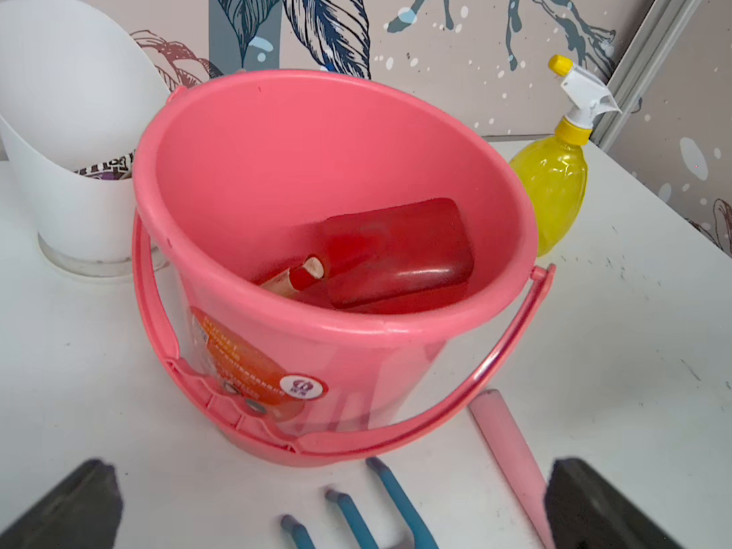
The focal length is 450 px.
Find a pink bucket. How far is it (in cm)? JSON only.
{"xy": [264, 152], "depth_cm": 32.0}
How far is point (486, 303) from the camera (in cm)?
18.5
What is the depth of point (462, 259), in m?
0.277
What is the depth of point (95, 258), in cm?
35.7
